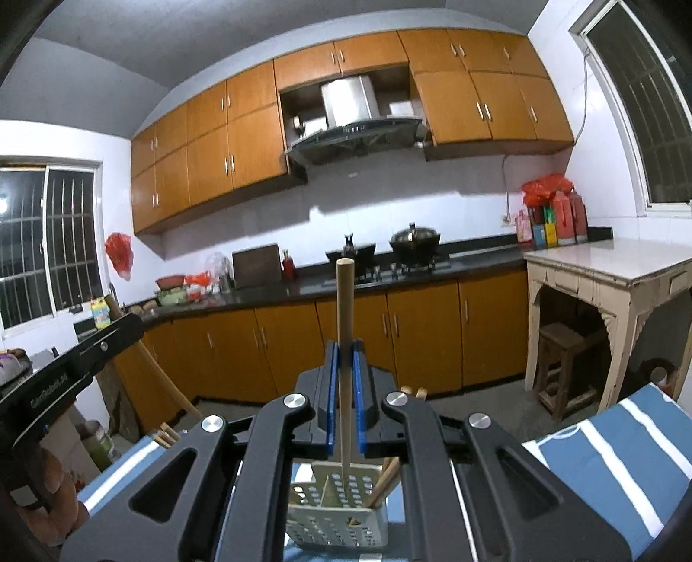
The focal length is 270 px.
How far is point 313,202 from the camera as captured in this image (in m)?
1.934

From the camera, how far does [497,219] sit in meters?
1.713

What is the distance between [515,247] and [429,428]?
6.405 ft

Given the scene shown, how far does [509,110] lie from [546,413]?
1.821 meters

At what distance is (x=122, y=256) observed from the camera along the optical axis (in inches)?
65.33

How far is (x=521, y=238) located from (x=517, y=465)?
6.680 ft

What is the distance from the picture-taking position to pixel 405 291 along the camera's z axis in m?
1.348

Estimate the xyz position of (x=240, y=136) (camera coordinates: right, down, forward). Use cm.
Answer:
(-72.9, -99.6, 155.5)

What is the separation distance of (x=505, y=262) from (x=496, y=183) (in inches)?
32.13

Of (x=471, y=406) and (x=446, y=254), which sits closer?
(x=471, y=406)

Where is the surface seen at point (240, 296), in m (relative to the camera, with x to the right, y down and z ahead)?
(-0.728, 0.109, 1.742)

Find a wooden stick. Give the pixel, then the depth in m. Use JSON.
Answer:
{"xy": [345, 311], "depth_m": 0.109}

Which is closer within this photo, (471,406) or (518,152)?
(471,406)

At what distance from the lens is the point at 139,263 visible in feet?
6.370

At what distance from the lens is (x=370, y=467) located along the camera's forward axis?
23.2 cm

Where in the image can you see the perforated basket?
(337,515)

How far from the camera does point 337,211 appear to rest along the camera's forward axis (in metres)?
1.911

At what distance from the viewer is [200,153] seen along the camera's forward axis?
162.5cm

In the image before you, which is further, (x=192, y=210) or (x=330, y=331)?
(x=192, y=210)
